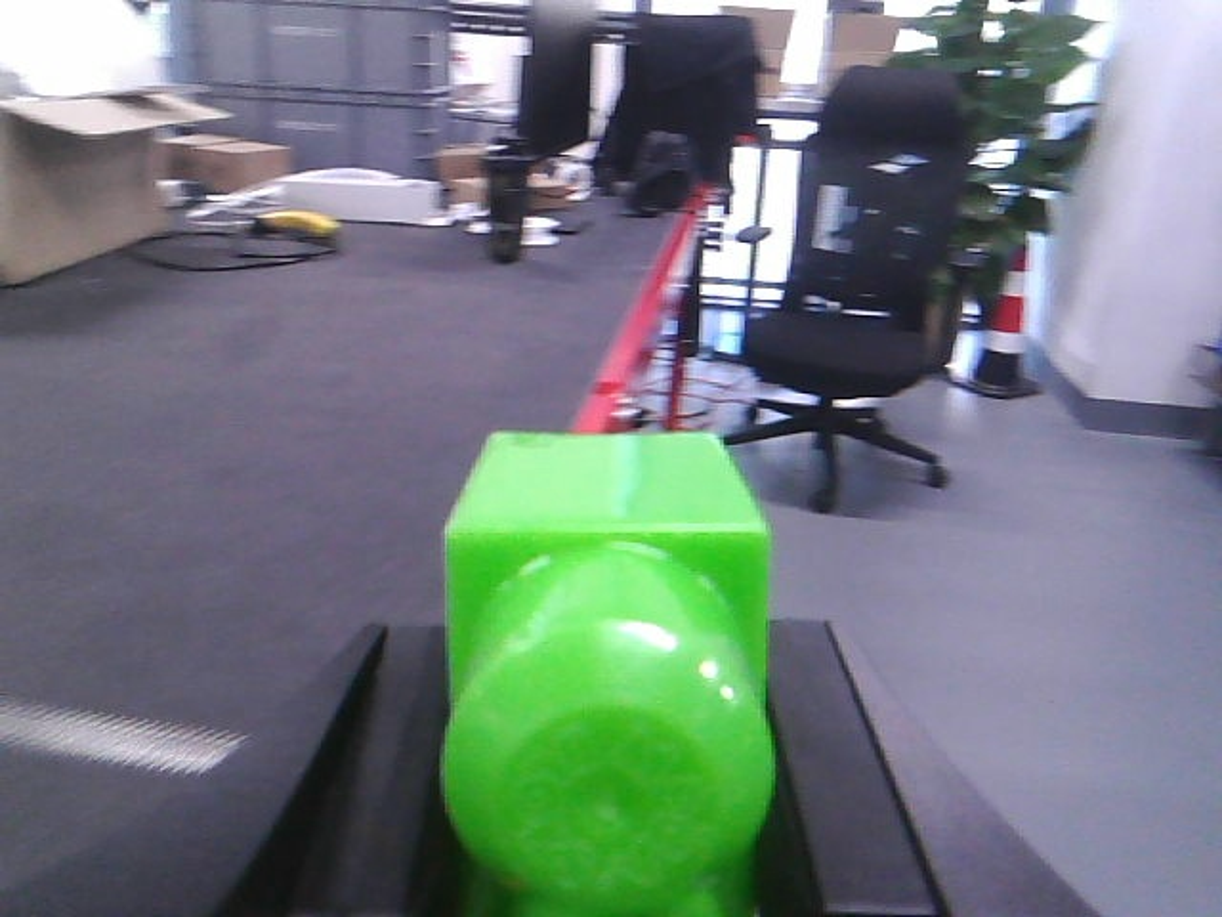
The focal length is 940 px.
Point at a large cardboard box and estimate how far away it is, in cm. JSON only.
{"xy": [79, 186], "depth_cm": 145.4}
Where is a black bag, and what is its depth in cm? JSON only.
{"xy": [659, 167], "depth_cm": 209.2}
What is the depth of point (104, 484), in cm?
81.3
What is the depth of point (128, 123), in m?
1.401
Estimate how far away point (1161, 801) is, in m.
1.560
